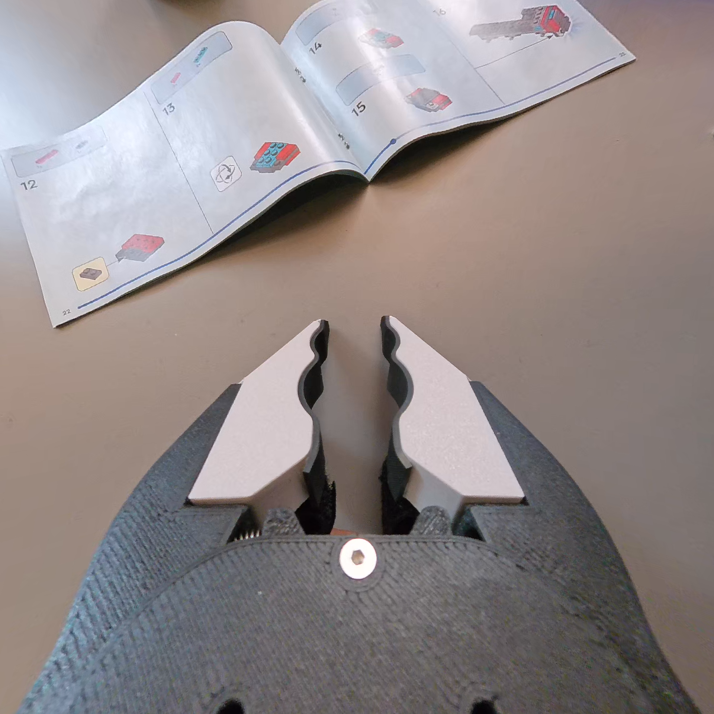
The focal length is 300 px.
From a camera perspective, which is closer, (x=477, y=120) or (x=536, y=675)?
(x=536, y=675)

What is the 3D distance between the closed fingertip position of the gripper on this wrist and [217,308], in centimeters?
7.4

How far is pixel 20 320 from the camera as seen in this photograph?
158 millimetres

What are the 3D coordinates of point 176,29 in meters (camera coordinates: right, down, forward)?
(-0.125, -0.228, 0.209)

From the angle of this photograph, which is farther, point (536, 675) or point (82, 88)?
point (82, 88)

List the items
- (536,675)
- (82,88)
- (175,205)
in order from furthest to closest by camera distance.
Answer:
(82,88) → (175,205) → (536,675)

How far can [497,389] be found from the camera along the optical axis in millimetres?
143

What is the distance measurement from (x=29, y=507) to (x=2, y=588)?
32 millimetres

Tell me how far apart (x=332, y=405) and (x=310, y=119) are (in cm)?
15.8

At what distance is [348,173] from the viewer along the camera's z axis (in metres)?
0.159

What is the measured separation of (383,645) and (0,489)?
0.635ft

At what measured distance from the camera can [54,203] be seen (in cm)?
17.5

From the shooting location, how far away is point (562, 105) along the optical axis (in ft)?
0.598

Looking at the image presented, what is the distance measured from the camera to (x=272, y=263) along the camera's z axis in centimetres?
16.3

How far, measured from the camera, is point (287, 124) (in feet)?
0.529

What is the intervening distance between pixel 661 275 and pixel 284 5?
0.977 ft

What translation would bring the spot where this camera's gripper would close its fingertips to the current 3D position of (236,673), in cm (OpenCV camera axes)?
(-1.6, 5.8, -11.3)

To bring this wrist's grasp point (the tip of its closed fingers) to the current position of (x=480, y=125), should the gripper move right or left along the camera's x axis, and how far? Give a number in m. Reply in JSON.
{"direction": "right", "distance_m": 0.074}

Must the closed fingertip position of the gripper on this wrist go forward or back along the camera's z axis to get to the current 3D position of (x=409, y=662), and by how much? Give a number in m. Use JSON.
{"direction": "back", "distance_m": 0.112}

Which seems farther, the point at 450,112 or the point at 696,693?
the point at 450,112

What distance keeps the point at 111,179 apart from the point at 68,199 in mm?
27

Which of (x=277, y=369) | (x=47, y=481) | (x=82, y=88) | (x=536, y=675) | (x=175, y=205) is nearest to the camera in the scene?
(x=536, y=675)

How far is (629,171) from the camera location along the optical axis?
16.9cm

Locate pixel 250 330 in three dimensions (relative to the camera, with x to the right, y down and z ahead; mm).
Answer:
(-55, -13, 154)

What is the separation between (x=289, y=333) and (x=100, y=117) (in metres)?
0.191

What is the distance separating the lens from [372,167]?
16.8 centimetres

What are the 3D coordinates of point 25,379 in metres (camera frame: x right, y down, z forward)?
(-0.167, 0.011, 0.150)
